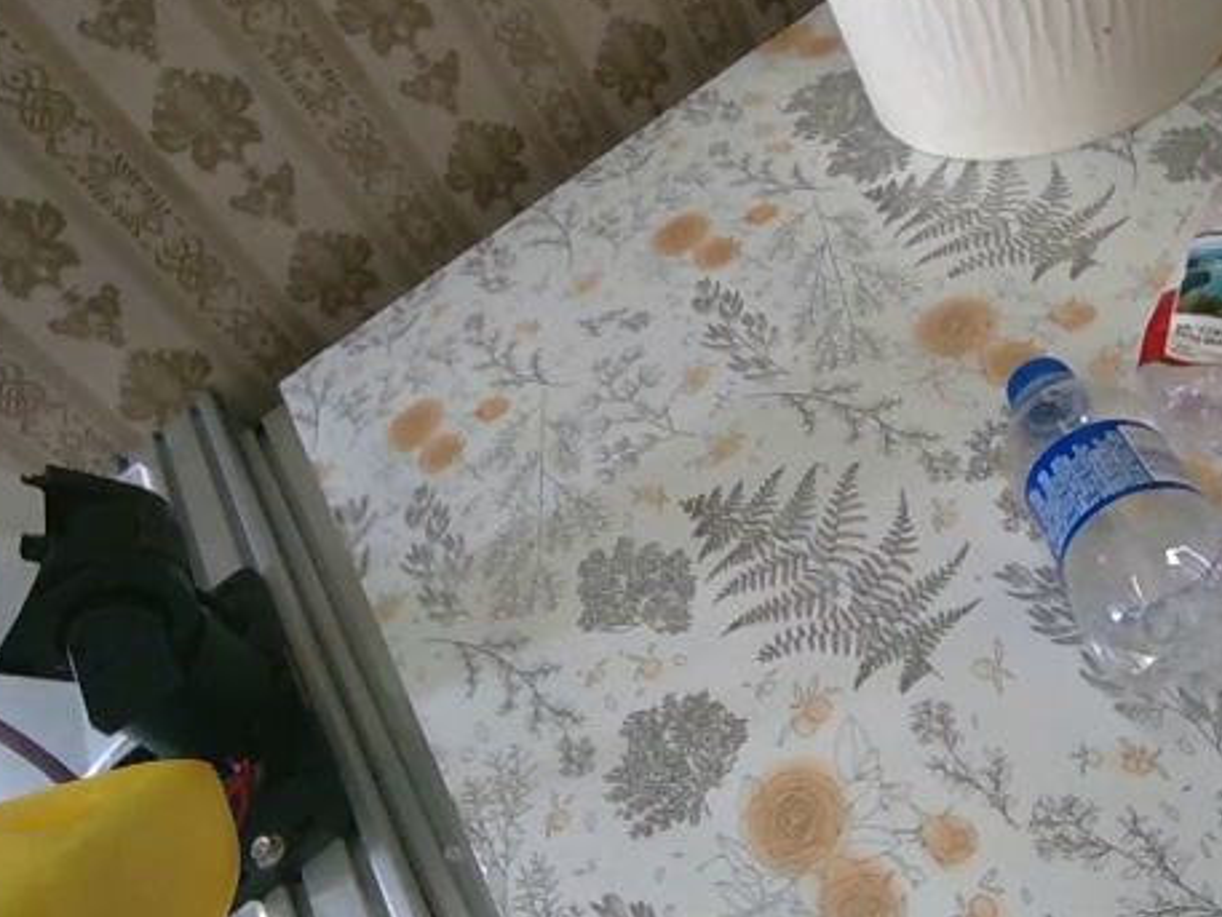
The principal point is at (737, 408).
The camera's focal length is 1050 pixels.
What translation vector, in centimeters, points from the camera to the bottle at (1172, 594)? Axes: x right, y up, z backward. (13.6, -5.8, -32.5)
